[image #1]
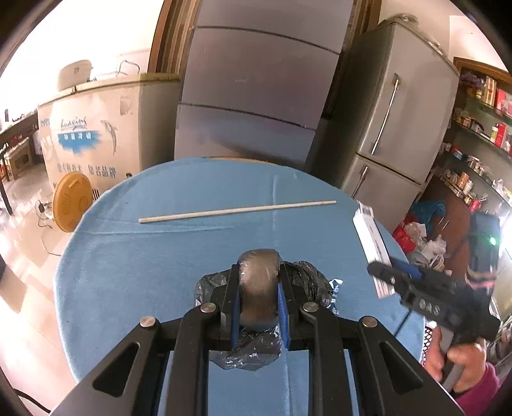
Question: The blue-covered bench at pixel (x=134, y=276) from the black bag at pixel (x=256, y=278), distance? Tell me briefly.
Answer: Best guess: 10.5 in.

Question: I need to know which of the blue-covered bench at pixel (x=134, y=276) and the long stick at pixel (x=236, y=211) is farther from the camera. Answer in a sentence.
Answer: The more distant is the long stick.

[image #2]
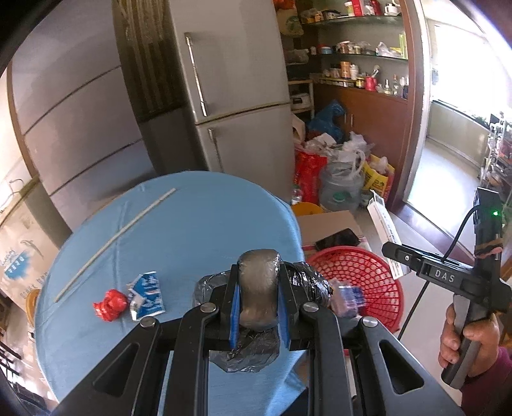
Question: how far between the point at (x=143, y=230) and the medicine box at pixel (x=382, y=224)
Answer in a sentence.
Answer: It's about 21.1 in.

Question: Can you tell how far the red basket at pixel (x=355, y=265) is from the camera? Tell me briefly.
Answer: 16.0 in or so.

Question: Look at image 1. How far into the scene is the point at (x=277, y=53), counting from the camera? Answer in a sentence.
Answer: The depth is 21.3 in.

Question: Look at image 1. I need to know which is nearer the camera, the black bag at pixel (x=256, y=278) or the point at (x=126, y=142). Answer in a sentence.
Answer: The black bag at pixel (x=256, y=278) is closest.

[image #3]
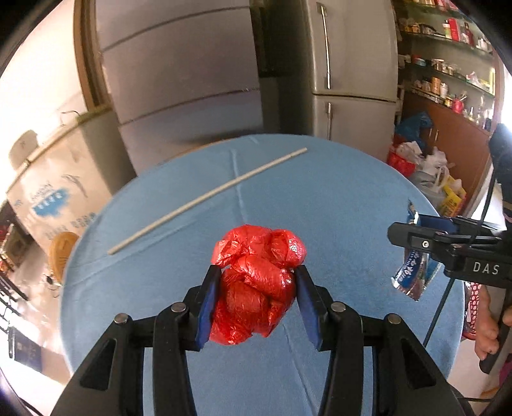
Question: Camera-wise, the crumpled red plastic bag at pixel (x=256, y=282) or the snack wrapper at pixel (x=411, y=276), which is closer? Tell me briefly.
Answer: The crumpled red plastic bag.

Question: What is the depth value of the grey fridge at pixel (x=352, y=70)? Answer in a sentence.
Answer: It's 23.2 in away.

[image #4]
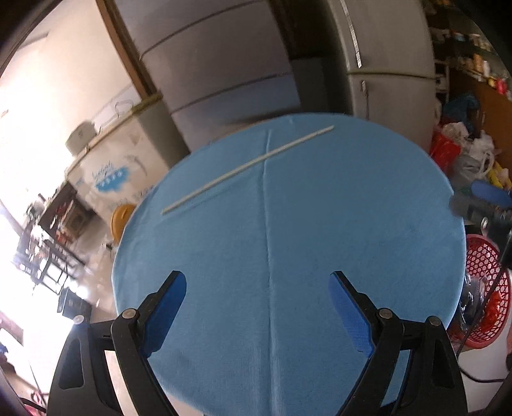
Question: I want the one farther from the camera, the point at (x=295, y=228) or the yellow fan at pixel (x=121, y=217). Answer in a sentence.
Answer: The yellow fan at pixel (x=121, y=217) lies farther out.

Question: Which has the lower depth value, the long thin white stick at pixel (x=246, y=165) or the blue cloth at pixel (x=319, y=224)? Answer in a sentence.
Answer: It's the blue cloth.

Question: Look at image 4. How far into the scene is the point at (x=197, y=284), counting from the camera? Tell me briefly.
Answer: Roughly 12.7 in from the viewpoint.

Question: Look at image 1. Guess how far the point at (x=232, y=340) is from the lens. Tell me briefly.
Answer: 2.6 in.

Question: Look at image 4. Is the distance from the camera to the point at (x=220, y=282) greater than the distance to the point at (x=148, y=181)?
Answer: no

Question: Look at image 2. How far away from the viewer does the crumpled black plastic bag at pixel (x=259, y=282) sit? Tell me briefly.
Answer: Close to 4.1 in.

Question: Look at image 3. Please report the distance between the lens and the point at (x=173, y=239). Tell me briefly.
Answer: About 13.3 in.

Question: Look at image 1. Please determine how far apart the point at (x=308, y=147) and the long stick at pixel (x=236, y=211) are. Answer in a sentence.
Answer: They're about 19.6 in apart.

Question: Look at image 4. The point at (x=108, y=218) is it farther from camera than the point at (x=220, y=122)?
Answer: yes

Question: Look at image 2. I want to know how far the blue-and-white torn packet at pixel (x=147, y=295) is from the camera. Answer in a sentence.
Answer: Its depth is about 11.6 in.

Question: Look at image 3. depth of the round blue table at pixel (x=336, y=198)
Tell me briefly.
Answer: 14.4 in or so.

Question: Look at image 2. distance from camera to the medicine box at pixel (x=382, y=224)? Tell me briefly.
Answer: Looks like 7.8 in.

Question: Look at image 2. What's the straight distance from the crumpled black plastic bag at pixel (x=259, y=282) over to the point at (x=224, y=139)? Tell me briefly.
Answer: Just about 33.9 in.

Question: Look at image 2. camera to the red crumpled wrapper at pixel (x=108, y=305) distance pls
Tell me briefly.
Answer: Roughly 10.3 in from the viewpoint.

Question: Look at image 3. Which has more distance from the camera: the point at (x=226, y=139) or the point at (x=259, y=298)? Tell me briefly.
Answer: The point at (x=226, y=139), I'd say.

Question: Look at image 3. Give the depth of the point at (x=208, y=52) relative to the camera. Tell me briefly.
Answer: About 19.3 in.

